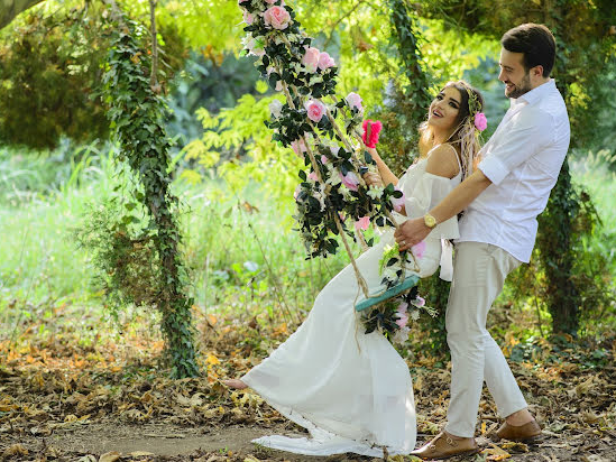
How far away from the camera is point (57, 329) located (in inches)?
530

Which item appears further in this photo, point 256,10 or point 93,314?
point 93,314

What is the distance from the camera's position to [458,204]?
678 centimetres

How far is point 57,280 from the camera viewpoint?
16.5 m

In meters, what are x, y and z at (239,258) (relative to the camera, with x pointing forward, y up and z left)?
(17.86, -0.32, 0.80)

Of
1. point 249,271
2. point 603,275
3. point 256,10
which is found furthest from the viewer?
point 249,271

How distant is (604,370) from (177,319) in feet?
9.50

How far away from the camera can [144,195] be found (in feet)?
32.5

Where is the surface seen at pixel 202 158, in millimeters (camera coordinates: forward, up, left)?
(14465, 686, 999)

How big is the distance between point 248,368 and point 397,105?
216 centimetres

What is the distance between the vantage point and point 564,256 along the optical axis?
11.6 m

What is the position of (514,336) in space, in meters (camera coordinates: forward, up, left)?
(12.24, -0.85, -1.65)

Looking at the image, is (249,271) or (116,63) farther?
(249,271)

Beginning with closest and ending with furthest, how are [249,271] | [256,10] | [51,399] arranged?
[256,10] → [51,399] → [249,271]

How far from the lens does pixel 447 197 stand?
6799 millimetres

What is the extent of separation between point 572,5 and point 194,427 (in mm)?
5055

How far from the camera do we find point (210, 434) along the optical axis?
8.22 meters

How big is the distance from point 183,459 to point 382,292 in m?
1.26

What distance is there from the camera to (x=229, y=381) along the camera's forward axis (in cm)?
717

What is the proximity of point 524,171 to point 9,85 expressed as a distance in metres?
7.13

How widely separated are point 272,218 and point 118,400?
10.6m

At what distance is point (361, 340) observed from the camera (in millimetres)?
7185
